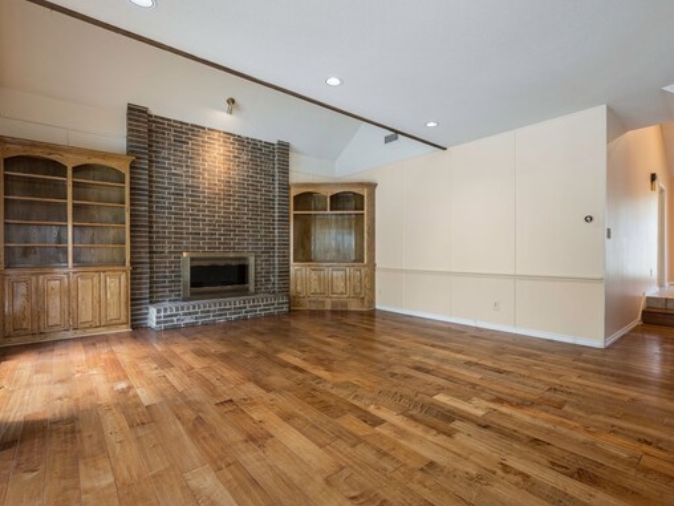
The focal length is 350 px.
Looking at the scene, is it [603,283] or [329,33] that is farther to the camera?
[603,283]

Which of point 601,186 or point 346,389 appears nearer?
point 346,389

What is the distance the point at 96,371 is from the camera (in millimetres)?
3296

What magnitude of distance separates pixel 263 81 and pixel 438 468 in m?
3.29

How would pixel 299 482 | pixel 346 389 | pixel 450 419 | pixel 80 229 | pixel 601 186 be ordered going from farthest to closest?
1. pixel 80 229
2. pixel 601 186
3. pixel 346 389
4. pixel 450 419
5. pixel 299 482

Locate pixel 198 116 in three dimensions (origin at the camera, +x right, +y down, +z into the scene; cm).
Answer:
(-207, -207, 550)

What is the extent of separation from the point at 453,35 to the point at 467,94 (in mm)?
1071

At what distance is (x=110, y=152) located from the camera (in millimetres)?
4937

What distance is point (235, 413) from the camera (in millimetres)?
2397

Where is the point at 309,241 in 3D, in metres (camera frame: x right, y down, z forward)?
(-0.50, -0.23, 6.96)

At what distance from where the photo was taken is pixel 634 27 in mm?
2279

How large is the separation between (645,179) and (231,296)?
21.8 ft

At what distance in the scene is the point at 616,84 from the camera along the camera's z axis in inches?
122

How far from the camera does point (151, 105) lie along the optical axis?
5.15 m

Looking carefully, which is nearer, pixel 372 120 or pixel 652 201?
pixel 372 120

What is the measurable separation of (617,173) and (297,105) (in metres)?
4.59

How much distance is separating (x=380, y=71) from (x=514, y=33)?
3.50 ft

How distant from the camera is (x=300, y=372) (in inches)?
124

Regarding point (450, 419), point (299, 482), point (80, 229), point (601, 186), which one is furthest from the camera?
point (80, 229)

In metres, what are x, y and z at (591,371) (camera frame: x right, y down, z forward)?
(2.30, 1.06, 3.02)

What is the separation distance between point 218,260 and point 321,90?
11.5 ft

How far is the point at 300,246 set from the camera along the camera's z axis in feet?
22.4

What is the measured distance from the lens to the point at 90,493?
1.65 metres
